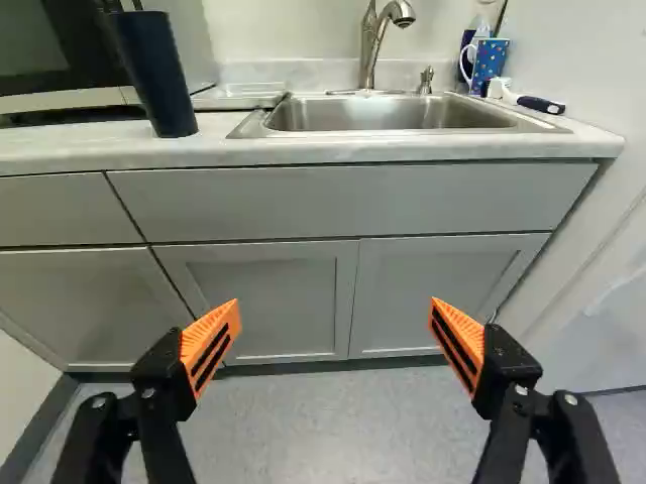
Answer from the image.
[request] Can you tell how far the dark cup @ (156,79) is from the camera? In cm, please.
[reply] That's 36.5cm.
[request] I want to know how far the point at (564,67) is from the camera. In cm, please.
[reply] 53.3cm or so.
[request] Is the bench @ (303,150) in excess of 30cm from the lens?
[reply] Yes.
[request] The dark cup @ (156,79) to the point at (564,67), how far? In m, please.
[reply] Around 0.844m.
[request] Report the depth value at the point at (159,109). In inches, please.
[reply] Close to 15.5in.
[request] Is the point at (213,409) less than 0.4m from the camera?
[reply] No.
